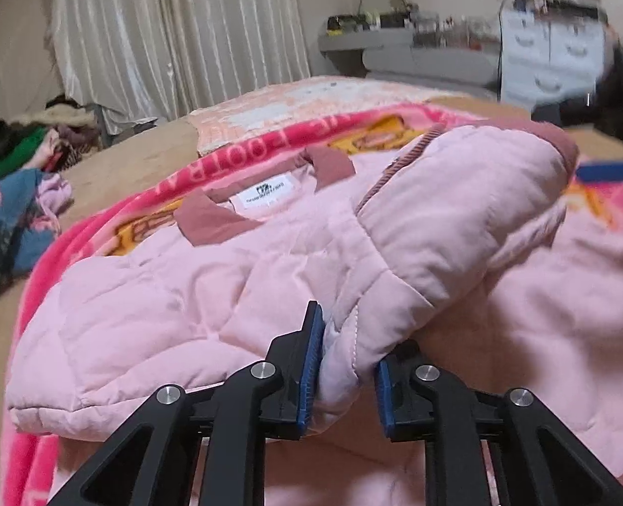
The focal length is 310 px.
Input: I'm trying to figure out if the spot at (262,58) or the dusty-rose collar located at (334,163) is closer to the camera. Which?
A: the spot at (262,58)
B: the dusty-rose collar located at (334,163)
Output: B
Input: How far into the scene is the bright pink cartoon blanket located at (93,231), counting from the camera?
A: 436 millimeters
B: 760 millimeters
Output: A
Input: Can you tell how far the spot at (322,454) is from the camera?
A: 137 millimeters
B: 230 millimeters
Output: A
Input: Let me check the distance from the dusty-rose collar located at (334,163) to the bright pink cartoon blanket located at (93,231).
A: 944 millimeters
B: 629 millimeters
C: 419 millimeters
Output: C
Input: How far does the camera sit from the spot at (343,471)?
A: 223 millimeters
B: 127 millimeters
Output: B
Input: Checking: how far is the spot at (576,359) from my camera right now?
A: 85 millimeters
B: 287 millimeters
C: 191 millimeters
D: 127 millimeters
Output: D
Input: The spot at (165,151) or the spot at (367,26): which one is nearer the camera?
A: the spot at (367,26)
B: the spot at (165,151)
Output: B
